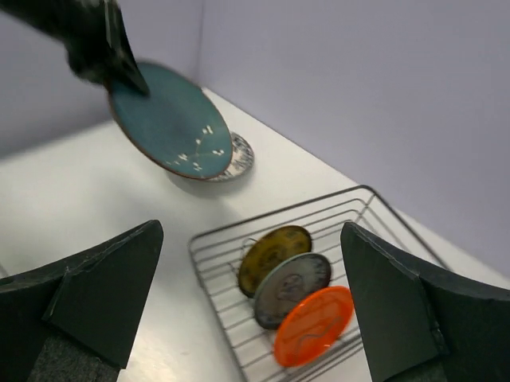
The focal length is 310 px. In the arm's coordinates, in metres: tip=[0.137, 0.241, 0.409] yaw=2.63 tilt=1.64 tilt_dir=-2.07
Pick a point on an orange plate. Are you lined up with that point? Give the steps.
Orange plate: at (319, 320)
Going straight down, the gripper lands: below the image
Offset right in the image ~ 0.151 m
Offset up in the image ~ 0.094 m
Image right, in the arm's axes = (cos(yaw), sin(yaw)) = (cos(2.63), sin(2.63)) = (-0.872, 0.490)
Image up, in the arm's axes = (-sin(yaw), cos(yaw)) = (-0.490, -0.872)
Move = offset right * image right + offset up * image up = 0.151 * (-0.872, 0.490) + 0.094 * (-0.490, -0.872) = (-0.178, -0.008) m
Target = tip + move = (0.137, 0.241) + (-0.178, -0.008) = (-0.041, 0.233) m
Length of the move = sqrt((-0.178)**2 + (-0.008)**2) = 0.178 m
Lined up (within 0.02 m)? 0.178 >= 0.02, so no
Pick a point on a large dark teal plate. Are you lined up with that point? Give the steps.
Large dark teal plate: at (176, 126)
Going straight down, the gripper lands: below the image
Offset right in the image ~ -0.098 m
Offset up in the image ~ 0.311 m
Image right, in the arm's axes = (cos(yaw), sin(yaw)) = (cos(2.63), sin(2.63)) = (-0.872, 0.490)
Image up, in the arm's axes = (-sin(yaw), cos(yaw)) = (-0.490, -0.872)
Move = offset right * image right + offset up * image up = -0.098 * (-0.872, 0.490) + 0.311 * (-0.490, -0.872) = (-0.067, -0.319) m
Target = tip + move = (0.137, 0.241) + (-0.067, -0.319) = (0.070, -0.078) m
Length of the move = sqrt((-0.067)**2 + (-0.319)**2) = 0.326 m
Lined up (within 0.02 m)? 0.326 >= 0.02, so no
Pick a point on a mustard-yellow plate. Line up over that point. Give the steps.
Mustard-yellow plate: at (288, 242)
Going straight down, the gripper lands: below the image
Offset right in the image ~ 0.104 m
Offset up in the image ~ 0.212 m
Image right, in the arm's axes = (cos(yaw), sin(yaw)) = (cos(2.63), sin(2.63)) = (-0.872, 0.490)
Image up, in the arm's axes = (-sin(yaw), cos(yaw)) = (-0.490, -0.872)
Move = offset right * image right + offset up * image up = 0.104 * (-0.872, 0.490) + 0.212 * (-0.490, -0.872) = (-0.195, -0.134) m
Target = tip + move = (0.137, 0.241) + (-0.195, -0.134) = (-0.058, 0.107) m
Length of the move = sqrt((-0.195)**2 + (-0.134)**2) = 0.237 m
Already lined up (within 0.02 m)? 0.237 >= 0.02, so no
